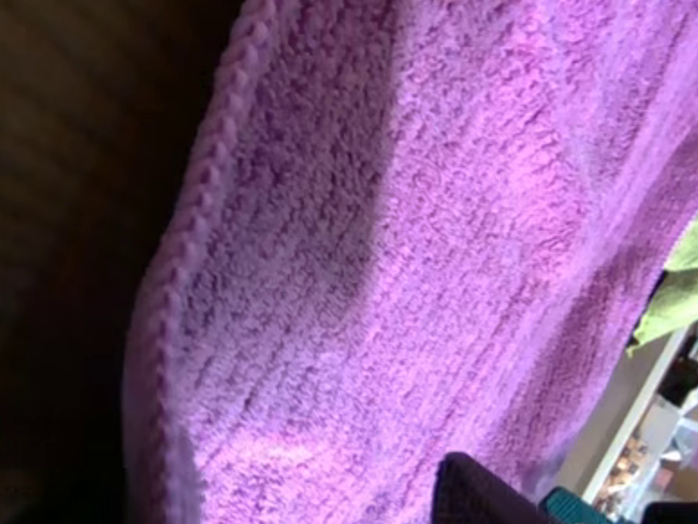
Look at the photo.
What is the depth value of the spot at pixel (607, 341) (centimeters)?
about 29.3 centimeters
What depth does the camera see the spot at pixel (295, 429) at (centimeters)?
about 12.5 centimeters
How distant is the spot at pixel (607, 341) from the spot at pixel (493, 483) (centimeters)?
about 23.1 centimeters
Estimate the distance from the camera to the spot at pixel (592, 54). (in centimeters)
about 16.9 centimeters
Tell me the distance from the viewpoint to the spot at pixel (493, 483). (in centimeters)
about 8.4 centimeters
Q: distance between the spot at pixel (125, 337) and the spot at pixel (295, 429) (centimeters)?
about 5.2 centimeters
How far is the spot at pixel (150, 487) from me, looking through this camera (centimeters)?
about 7.4 centimeters
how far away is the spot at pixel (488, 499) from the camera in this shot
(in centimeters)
about 8.1 centimeters
